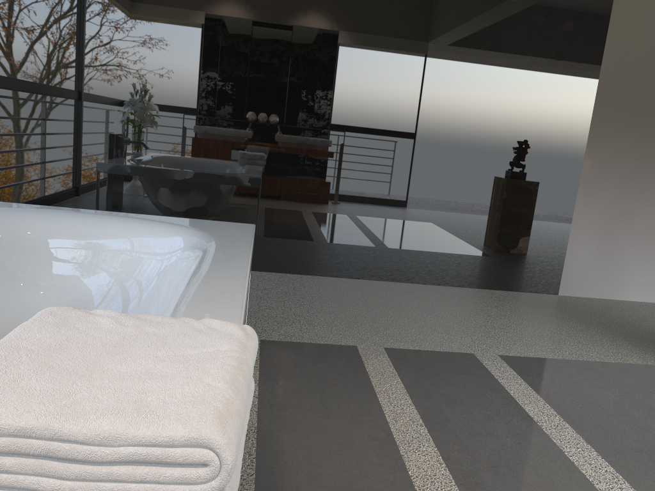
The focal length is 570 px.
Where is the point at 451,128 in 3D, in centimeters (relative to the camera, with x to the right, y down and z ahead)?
(79, -71, 363)

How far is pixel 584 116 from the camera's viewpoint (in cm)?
370

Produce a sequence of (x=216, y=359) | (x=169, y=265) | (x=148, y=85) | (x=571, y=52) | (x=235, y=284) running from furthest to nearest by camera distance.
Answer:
(x=571, y=52) → (x=148, y=85) → (x=169, y=265) → (x=235, y=284) → (x=216, y=359)

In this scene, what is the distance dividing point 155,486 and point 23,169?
3.39m

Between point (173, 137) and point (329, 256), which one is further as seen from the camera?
point (329, 256)

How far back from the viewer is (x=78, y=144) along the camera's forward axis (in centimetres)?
341

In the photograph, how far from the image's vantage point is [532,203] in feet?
12.4

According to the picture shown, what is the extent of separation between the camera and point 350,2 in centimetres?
342

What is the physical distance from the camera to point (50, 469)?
0.52 meters

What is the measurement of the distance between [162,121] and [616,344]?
286cm

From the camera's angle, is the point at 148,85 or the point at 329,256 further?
the point at 329,256

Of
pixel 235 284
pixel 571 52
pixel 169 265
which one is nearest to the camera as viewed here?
pixel 235 284

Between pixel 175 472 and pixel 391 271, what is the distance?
3.29m

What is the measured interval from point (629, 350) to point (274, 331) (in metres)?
1.81

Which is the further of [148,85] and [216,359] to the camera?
[148,85]

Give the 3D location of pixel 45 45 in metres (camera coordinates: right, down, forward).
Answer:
(-1.64, -1.13, 3.29)

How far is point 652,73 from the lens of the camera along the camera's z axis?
369 cm

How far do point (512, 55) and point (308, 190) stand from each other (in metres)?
1.54

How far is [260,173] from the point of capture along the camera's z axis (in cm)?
356

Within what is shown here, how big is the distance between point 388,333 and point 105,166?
2006 millimetres

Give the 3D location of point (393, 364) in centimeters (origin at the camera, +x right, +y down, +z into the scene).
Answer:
(28, 52, 238)

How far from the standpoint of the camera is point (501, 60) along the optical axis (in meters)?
3.58

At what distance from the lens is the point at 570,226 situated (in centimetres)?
384
